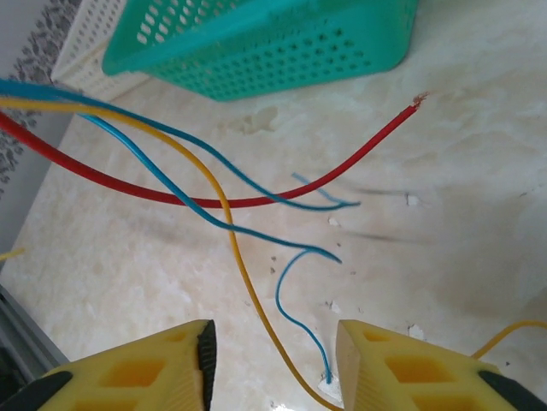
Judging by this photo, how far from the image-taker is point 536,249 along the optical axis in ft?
0.502

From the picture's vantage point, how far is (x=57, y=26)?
26.11 inches

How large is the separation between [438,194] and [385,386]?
0.500ft

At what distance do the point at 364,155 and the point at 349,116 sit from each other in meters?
0.040

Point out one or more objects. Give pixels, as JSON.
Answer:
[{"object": "red wire", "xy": [256, 201]}, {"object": "yellow wire", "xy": [244, 274]}, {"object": "blue wire", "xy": [289, 317]}]

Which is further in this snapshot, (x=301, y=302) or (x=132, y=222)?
(x=132, y=222)

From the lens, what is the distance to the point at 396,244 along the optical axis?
0.631 feet

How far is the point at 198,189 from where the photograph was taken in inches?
12.61

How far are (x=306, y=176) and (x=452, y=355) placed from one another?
7.37 inches

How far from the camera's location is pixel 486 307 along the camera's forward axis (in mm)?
157

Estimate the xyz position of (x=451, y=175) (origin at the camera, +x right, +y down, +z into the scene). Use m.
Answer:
(0.099, -0.019, 0.187)

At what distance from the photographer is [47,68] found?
658mm

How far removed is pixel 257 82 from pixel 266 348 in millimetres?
204

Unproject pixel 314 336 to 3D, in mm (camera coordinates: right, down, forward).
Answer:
(24, 77, 203)

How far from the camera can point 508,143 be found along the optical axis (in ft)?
0.574

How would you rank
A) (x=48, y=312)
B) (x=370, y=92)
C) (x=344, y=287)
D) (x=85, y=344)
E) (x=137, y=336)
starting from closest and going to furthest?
(x=344, y=287) → (x=370, y=92) → (x=137, y=336) → (x=85, y=344) → (x=48, y=312)

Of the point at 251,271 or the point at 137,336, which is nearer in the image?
the point at 251,271

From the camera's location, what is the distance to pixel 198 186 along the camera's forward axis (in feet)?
1.058
